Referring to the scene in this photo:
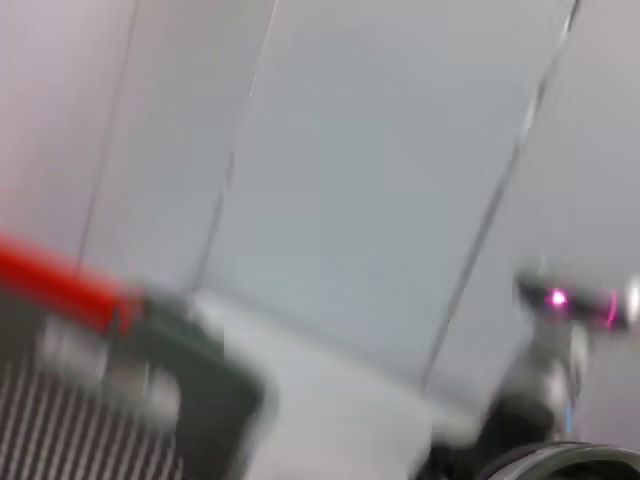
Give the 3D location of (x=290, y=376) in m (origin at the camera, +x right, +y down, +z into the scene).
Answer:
(-0.030, 0.173, 0.794)

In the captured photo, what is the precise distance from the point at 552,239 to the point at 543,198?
58mm

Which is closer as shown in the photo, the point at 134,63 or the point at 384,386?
the point at 134,63

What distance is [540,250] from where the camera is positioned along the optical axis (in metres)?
0.852

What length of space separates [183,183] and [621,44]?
592 mm

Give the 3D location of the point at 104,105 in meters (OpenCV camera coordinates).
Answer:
(-0.191, -0.127, 0.562)

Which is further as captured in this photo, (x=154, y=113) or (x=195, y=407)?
(x=154, y=113)

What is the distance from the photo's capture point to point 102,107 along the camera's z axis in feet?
1.841

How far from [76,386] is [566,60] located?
0.712 metres

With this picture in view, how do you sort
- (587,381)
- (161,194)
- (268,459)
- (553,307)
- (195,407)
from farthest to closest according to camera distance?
(587,381) > (161,194) > (268,459) > (553,307) > (195,407)

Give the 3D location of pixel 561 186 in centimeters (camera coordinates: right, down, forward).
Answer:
(33.6, -7.8, 83.2)

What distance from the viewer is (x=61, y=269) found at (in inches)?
16.68

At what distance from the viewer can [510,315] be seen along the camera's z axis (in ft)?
2.873

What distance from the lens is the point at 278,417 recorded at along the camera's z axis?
697 millimetres

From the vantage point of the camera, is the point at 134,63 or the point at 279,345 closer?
the point at 134,63

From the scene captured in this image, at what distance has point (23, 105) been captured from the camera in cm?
46.2

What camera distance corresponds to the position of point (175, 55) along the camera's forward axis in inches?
25.78

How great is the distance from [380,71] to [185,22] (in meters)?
0.320

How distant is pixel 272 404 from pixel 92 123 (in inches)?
14.63

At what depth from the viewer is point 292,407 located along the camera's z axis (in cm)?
72.8

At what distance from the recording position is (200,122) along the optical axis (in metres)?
0.777

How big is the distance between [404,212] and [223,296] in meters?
0.316

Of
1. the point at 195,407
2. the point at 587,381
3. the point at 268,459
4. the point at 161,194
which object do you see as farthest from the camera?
the point at 587,381
